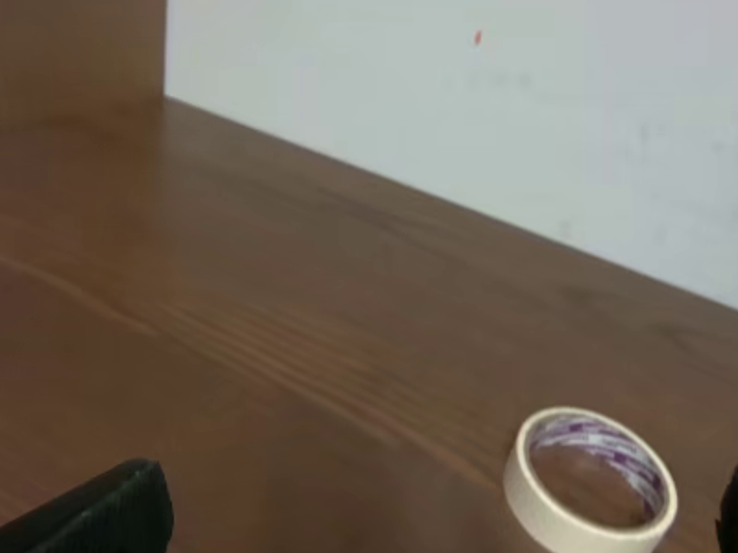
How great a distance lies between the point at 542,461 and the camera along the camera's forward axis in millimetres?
343

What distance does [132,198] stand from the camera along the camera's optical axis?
52.2cm

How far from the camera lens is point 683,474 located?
13.82 inches

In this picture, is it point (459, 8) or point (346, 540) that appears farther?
point (459, 8)

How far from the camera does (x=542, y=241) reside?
603 millimetres

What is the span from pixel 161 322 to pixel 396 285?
17.6cm

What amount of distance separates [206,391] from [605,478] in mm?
236

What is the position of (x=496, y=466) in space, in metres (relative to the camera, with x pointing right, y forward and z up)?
(0.073, 0.333, -0.108)

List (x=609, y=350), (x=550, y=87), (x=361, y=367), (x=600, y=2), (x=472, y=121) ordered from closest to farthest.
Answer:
(x=361, y=367) → (x=609, y=350) → (x=600, y=2) → (x=550, y=87) → (x=472, y=121)

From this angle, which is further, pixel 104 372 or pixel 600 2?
pixel 600 2

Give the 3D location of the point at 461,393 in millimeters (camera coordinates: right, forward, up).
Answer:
(60, 383, -75)

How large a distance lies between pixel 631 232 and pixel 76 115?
573 mm

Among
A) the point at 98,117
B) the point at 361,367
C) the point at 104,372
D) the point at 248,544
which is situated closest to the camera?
the point at 248,544

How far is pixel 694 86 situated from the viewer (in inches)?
19.75

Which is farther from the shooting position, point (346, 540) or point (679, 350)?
point (679, 350)

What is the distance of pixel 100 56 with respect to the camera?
64.7 cm

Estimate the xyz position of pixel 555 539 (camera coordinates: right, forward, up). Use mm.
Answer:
(93, 287, -131)

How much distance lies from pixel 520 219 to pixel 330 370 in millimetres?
325

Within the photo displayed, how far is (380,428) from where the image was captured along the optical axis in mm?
345

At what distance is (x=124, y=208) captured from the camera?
505 millimetres

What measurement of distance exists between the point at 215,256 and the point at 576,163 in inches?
13.69

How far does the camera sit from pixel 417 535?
0.29 metres

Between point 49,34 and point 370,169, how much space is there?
324 mm
